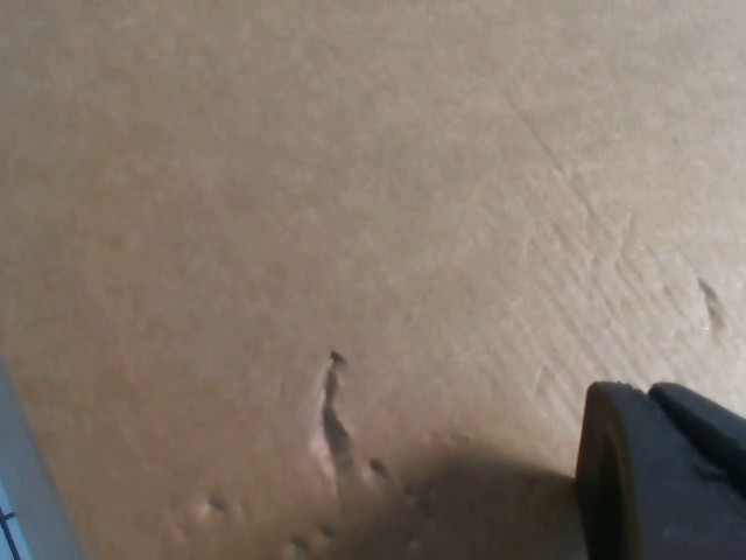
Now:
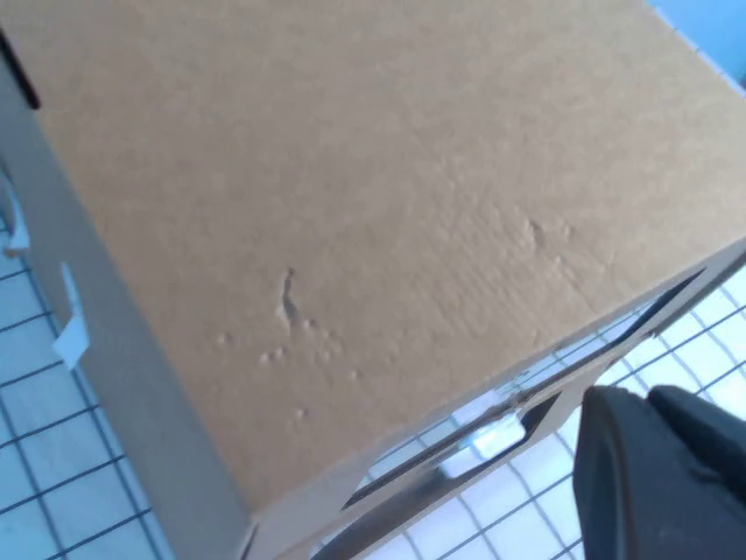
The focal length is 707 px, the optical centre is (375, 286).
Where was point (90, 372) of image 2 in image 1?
out of view
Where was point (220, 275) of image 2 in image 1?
[206, 364]
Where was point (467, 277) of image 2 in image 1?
[623, 376]
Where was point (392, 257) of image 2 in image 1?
[505, 335]
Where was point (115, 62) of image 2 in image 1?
out of view
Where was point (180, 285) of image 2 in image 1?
[124, 382]
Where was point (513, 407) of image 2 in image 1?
hidden
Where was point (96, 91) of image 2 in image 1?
out of view
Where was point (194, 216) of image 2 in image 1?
[157, 238]
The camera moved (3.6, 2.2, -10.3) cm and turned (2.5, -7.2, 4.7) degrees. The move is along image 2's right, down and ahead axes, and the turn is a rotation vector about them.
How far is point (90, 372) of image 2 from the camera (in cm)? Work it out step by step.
Same point in image 1: out of view, so can't triangulate
Estimated depth ≈ 44.3 cm
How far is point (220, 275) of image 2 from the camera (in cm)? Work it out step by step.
Same point in image 1: (206, 364)
Lens distortion: small
With the camera's turn undone = (206, 364) rotated by (-2.5, 7.2, -4.7) degrees = (305, 403)
Disparity in y = 403 - 275 = 128 px
Pixels from centre = 403 - 286 = 117 px
Depth = (focal length · move down - pixels from centre · move ahead) / disparity = (707 · 2.2 - 117 · (-10.3)) / 128 = (1555.4 - (-1205.1)) / 128 = 2760.5 / 128 = 21.6 cm
